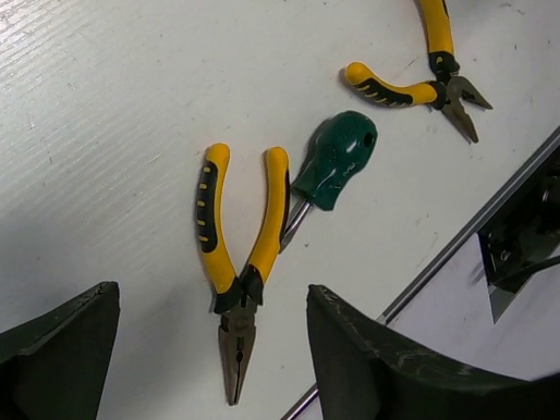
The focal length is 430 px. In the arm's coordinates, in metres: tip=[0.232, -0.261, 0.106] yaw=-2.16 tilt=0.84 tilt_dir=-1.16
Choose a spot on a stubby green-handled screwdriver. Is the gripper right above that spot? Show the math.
Stubby green-handled screwdriver: at (335, 160)
Spot straight below the gripper: (128, 247)
Offset right in the picture ~ 0.117 m
Offset up in the picture ~ 0.045 m
Picture right, in the arm's axes = (cos(yaw), sin(yaw)) = (cos(-2.16), sin(-2.16)) = (-0.556, -0.831)
Picture up, in the arm's axes = (-sin(yaw), cos(yaw)) = (0.831, -0.556)
Move = offset right * picture right + offset up * picture up = 0.117 * (-0.556, -0.831) + 0.045 * (0.831, -0.556) = (-0.028, -0.122) m
Goal = tip + move = (0.232, -0.261) + (-0.028, -0.122) = (0.204, -0.383) m
Distance to move = sqrt((-0.028)**2 + (-0.122)**2) = 0.125 m
Lined up (within 0.02 m)? 0.125 >= 0.02, so no
